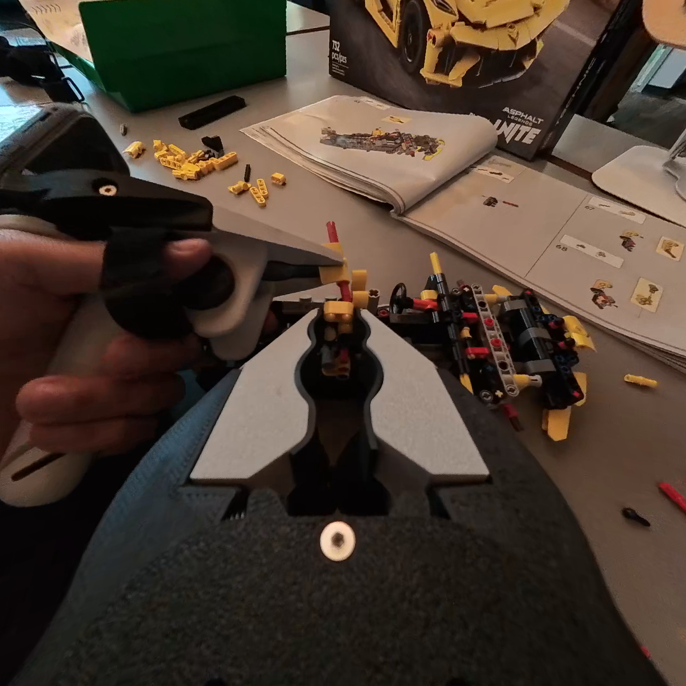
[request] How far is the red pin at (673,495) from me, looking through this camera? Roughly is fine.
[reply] approximately 16 cm
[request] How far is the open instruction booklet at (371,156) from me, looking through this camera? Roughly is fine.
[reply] approximately 34 cm
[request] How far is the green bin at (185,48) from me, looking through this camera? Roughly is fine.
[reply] approximately 38 cm
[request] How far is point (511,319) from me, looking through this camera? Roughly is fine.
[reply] approximately 20 cm
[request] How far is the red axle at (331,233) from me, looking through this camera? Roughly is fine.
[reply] approximately 17 cm
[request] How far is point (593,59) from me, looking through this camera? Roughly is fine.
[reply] approximately 29 cm
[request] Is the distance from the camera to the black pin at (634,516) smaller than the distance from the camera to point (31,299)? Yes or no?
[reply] no
